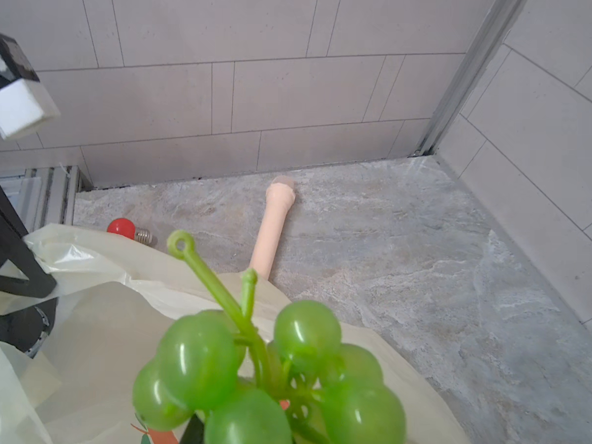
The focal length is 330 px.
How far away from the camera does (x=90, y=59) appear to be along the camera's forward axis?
1.476 feet

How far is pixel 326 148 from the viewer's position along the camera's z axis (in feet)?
2.36

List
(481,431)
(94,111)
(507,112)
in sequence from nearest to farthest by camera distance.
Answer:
(481,431) → (94,111) → (507,112)

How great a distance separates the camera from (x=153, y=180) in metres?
0.63

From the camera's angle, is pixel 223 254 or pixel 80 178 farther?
pixel 80 178

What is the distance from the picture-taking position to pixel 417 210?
2.177 ft

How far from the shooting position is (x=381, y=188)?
27.10 inches

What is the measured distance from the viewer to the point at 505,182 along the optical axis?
63.3 cm

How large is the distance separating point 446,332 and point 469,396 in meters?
0.08

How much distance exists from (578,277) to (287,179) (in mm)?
450

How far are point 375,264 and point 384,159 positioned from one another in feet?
1.01

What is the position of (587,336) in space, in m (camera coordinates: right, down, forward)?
(0.400, 0.153, 0.546)

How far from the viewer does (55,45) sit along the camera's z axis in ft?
1.38

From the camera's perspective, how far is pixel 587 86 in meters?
0.52

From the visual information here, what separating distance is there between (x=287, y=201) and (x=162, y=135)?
0.824 feet

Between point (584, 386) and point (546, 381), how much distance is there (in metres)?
0.05

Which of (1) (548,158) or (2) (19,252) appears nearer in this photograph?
(2) (19,252)

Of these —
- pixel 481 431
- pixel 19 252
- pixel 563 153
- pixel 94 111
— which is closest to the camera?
pixel 19 252

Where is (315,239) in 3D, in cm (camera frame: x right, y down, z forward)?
(2.6, 2.9, 57.3)

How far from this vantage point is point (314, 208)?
0.62 meters

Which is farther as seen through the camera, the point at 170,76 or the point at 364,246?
the point at 364,246

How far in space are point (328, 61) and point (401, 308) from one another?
0.39 metres

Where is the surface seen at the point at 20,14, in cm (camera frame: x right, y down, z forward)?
(-35.9, -25.4, 38.4)
